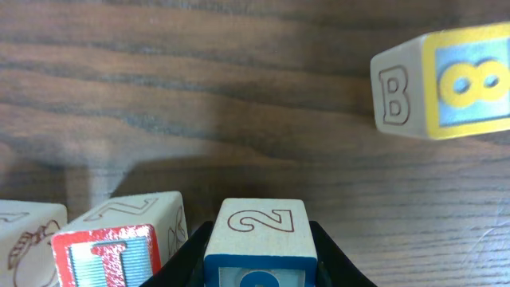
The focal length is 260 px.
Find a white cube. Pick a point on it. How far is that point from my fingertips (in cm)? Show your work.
Where the fingertips would meet: at (254, 235), depth ~ 9.5 cm
White cube: at (260, 253), depth ~ 6.6 cm
Forward = object depth - fingertip depth = 6.6 - 9.5 = -2.9 cm
Right of the fingertips ~ 0.2 cm
Down from the fingertips ~ -0.6 cm
Total distance = sqrt(forward**2 + right**2 + down**2) = sqrt((-2.9)**2 + 0.2**2 + (-0.6)**2) = 3.0 cm
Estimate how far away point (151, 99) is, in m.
0.098
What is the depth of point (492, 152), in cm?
10.6
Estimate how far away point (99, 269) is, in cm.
7.2
